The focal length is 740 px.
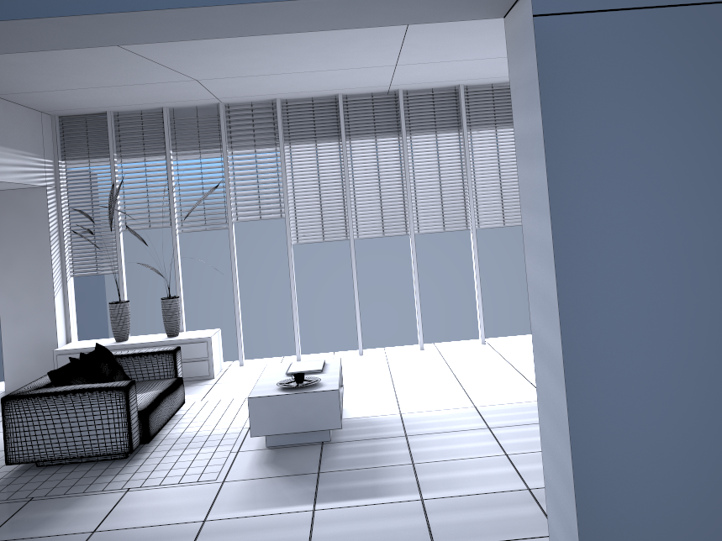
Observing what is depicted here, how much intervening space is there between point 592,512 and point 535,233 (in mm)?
962

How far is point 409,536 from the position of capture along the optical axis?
3817 mm

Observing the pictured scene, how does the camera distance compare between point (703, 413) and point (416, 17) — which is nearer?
point (416, 17)

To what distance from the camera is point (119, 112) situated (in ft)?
28.5

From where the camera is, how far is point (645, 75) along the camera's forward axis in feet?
7.88

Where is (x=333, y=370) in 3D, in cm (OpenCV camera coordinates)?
(-22, 80, 605)

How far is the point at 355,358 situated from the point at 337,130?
8.69ft

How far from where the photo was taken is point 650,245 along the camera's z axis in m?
2.44

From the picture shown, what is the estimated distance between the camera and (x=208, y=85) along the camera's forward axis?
24.3 ft

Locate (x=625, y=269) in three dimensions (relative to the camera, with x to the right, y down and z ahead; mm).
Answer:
(878, -5, 2447)

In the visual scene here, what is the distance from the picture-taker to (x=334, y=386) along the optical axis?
548 cm

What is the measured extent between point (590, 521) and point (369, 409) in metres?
3.86

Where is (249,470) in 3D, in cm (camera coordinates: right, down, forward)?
(-73, 130, 505)

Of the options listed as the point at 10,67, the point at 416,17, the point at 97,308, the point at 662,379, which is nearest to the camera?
the point at 416,17

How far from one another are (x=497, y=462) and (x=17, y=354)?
5900 mm

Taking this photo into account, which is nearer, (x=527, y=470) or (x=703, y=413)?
(x=703, y=413)

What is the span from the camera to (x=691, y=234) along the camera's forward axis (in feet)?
8.01

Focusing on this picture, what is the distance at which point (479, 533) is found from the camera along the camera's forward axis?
12.4 ft

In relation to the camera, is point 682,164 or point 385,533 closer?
point 682,164

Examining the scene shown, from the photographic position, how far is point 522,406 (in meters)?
5.97

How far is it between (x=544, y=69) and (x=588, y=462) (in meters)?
1.31

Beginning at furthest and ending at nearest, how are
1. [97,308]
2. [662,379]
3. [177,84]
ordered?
[97,308]
[177,84]
[662,379]

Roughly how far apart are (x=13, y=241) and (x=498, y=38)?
18.7ft
